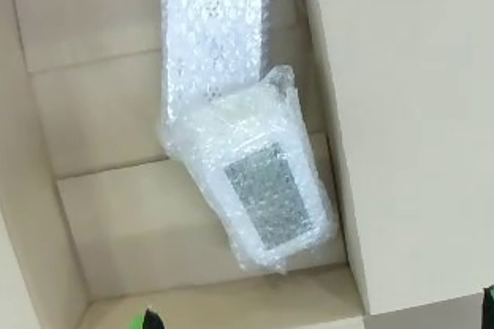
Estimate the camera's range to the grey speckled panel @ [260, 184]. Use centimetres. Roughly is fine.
40
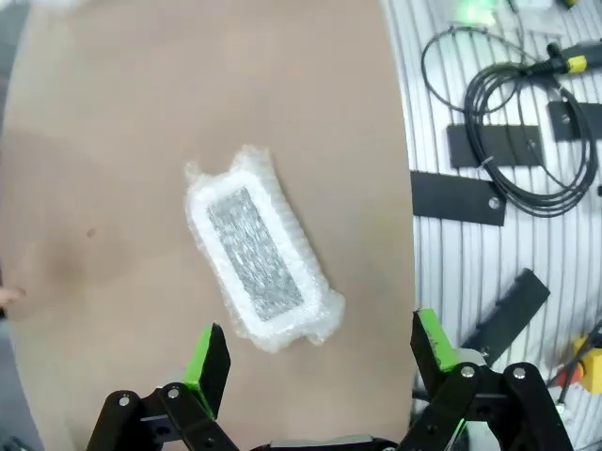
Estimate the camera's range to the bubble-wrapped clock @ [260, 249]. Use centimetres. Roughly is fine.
27
